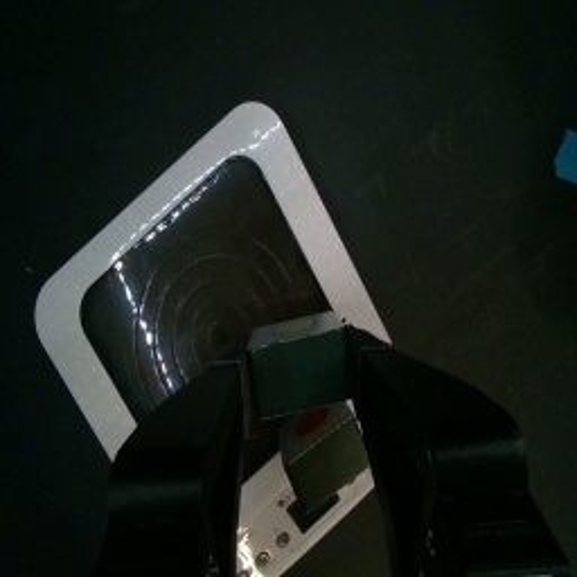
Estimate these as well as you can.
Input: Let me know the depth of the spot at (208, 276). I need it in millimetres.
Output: Estimated at 155 mm.
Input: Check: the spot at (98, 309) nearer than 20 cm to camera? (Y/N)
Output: Y
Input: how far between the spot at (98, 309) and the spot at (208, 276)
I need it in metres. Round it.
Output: Somewhere around 0.05 m.
